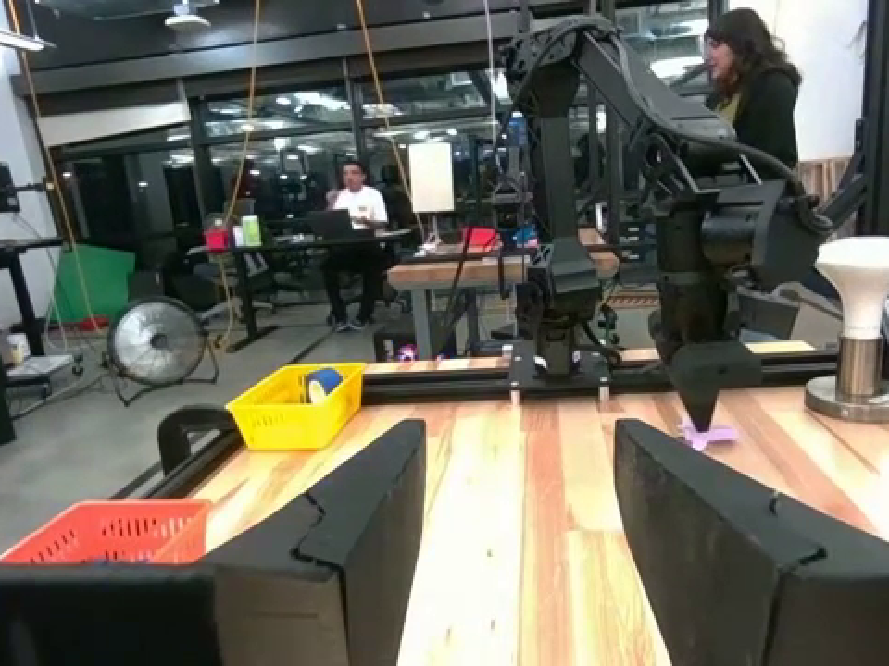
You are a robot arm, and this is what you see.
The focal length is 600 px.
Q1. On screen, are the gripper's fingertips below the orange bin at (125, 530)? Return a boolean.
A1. False.

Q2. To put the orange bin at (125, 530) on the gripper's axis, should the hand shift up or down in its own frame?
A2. Shift down.

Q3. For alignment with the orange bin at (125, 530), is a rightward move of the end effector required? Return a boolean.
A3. False

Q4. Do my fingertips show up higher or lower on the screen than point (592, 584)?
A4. In the photo, the fingertips appear higher than point (592, 584).

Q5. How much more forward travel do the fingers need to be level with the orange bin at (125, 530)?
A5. Estimated 10.6 inches.

